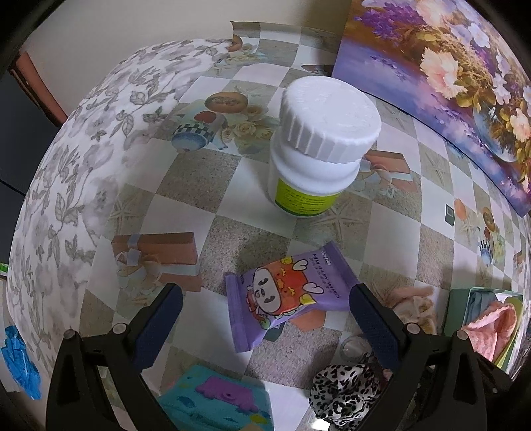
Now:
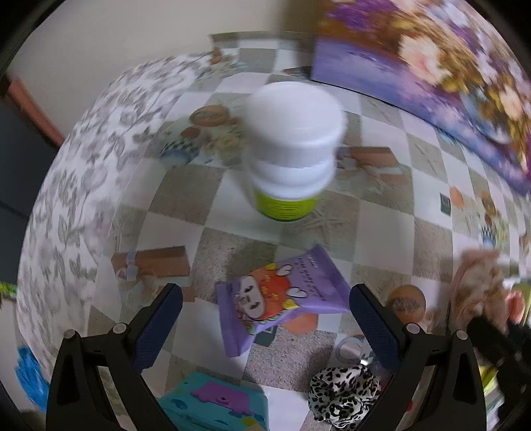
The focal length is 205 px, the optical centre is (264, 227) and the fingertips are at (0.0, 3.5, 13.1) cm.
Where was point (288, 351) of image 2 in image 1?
[294, 347]
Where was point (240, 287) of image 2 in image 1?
[254, 280]
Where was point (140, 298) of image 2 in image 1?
[141, 285]
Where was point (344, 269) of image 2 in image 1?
[355, 268]
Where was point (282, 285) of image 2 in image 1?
[298, 280]
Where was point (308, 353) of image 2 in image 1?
[313, 349]
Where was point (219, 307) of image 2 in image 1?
[228, 299]
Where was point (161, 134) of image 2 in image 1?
[173, 116]
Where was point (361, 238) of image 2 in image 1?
[371, 239]
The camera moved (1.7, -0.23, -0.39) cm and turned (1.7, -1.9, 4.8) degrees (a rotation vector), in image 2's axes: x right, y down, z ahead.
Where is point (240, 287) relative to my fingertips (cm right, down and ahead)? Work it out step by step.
Match in image 1: (254, 280)
Lens distortion: small
With the camera's turn undone = (254, 280) rotated by (-1.7, 1.9, -4.8) degrees = (266, 287)
Disparity in x = 266 − 240 = 26 px
Pixels from centre = 266 − 264 = 2 px
Depth = (focal length × move right − pixels from centre × move ahead) / disparity = (205 × 1.7 − 2 × (-0.39)) / 26 = (348.5 − (-0.78)) / 26 = 349.28 / 26 = 13.4 cm
Right of the camera ≈ -1.7 cm
Down from the camera ≈ 4.1 cm
Offset = (right, down, depth) − fingertips = (-1.7, 4.1, 13.4) − (0.0, 3.5, 13.1) = (-1.7, 0.6, 0.3) cm
Between the fingers? yes
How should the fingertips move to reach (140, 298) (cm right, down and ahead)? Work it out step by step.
Match in image 1: (141, 285)
Lens distortion: too large to triangulate
Depth ≈ 15.9 cm
Right of the camera ≈ -11.8 cm
Down from the camera ≈ 6.7 cm
Offset = (right, down, depth) − fingertips = (-11.8, 6.7, 15.9) − (0.0, 3.5, 13.1) = (-11.8, 3.2, 2.8) cm
Between the fingers? no
